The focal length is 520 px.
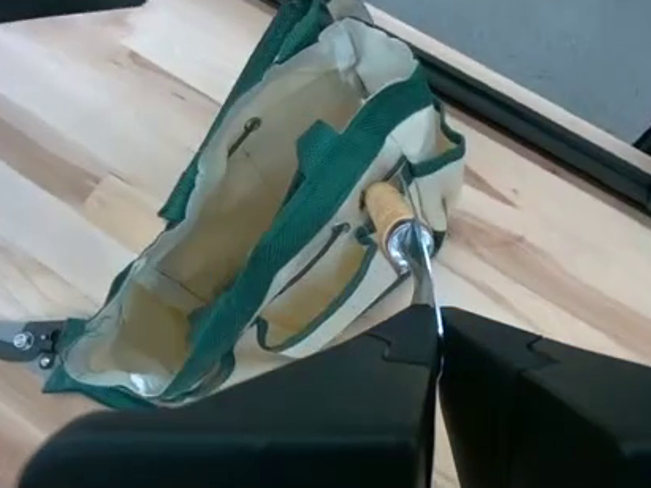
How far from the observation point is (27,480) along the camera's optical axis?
4.3 cm

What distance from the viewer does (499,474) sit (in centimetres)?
7.1

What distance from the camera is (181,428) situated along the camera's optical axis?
4.3cm

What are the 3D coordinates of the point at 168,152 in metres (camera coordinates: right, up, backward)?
(-0.117, 0.069, -0.410)

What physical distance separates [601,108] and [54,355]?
4.362ft

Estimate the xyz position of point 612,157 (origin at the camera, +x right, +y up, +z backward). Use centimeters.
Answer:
(20.5, 6.2, -35.0)

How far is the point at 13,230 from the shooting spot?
40.8cm

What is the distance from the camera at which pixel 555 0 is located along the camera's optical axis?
136.8 cm

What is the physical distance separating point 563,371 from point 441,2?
1539 mm

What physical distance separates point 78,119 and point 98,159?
0.040 m

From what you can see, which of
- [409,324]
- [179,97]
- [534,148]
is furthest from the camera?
[179,97]

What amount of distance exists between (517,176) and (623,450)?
0.356m

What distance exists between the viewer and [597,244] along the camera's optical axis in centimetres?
35.1

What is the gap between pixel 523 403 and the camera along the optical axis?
0.205 feet

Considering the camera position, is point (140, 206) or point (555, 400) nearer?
point (555, 400)

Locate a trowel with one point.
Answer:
(406, 254)

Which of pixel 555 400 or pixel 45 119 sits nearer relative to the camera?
pixel 555 400

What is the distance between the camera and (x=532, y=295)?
1.144ft
